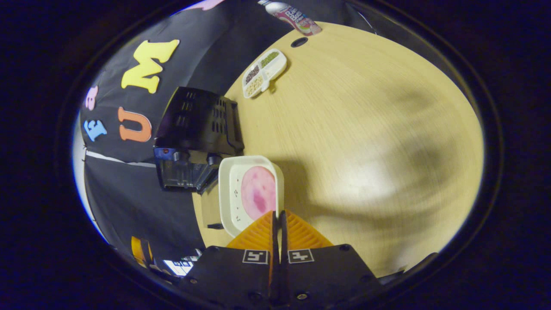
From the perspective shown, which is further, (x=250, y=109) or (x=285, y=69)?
(x=250, y=109)

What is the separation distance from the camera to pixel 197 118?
25.8cm

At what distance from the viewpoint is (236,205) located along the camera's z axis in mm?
209

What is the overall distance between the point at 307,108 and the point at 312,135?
53mm

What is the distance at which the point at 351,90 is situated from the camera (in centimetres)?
14.7

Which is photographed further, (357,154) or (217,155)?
(217,155)

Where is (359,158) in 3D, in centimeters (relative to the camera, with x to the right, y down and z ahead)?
(9.6, 0.1, 13.8)

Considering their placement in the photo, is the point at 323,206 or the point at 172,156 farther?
the point at 172,156

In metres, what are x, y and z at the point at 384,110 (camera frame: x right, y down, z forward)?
(0.128, -0.064, 0.115)

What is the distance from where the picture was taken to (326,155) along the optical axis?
17.0 centimetres

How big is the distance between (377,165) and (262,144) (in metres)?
0.205

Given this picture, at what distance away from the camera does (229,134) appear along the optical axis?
295 mm

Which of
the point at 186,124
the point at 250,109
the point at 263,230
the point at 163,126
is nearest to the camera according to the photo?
the point at 263,230

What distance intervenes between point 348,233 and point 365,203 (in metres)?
0.049

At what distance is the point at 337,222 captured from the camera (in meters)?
0.142

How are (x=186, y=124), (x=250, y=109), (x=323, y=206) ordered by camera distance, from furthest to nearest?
(x=250, y=109) > (x=186, y=124) > (x=323, y=206)

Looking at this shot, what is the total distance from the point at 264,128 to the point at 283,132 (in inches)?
2.11

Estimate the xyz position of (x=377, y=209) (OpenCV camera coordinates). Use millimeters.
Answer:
(112, 65, 110)

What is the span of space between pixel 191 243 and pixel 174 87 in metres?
1.419

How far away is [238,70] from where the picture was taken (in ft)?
1.510

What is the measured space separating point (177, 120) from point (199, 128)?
5.6 cm

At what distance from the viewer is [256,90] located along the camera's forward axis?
0.286 meters

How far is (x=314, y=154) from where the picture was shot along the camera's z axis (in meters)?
0.184
